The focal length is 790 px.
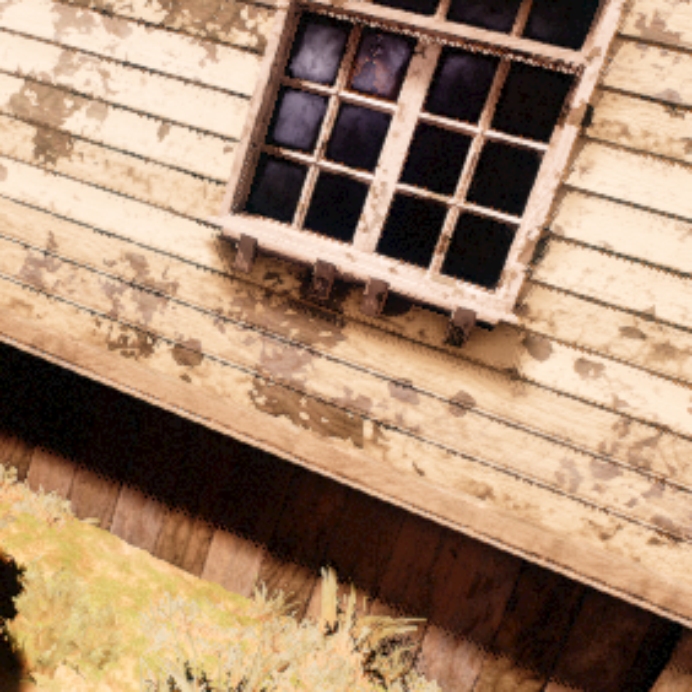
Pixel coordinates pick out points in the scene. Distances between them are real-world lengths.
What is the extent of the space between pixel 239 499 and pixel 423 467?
993mm

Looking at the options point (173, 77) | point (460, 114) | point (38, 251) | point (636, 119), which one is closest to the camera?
point (636, 119)

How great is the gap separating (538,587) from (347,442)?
3.58 ft

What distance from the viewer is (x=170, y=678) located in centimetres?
325

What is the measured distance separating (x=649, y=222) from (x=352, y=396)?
1485 millimetres

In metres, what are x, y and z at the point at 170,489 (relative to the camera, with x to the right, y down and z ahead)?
(-0.97, 0.76, 4.24)

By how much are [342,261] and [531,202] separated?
0.86 meters

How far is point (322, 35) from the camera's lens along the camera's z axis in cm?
369

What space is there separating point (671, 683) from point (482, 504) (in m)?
1.07

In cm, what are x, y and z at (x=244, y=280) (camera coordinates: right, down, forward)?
(-52, -33, 383)

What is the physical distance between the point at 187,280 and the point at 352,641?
6.27 ft

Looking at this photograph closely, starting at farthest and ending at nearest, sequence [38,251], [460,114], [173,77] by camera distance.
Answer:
[460,114] → [38,251] → [173,77]

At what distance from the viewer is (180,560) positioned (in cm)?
431

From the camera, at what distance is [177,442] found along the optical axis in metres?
4.18

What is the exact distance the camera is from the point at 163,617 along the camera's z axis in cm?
379

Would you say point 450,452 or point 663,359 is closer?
point 663,359

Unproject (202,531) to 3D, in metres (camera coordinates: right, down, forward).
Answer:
(-0.79, 0.97, 4.25)

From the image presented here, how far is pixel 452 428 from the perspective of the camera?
12.5 feet

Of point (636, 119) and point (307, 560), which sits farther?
point (307, 560)

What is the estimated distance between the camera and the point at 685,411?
3.63 metres

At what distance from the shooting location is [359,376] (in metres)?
3.84

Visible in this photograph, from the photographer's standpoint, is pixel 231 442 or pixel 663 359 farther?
pixel 231 442

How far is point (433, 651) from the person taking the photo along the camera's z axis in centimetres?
416
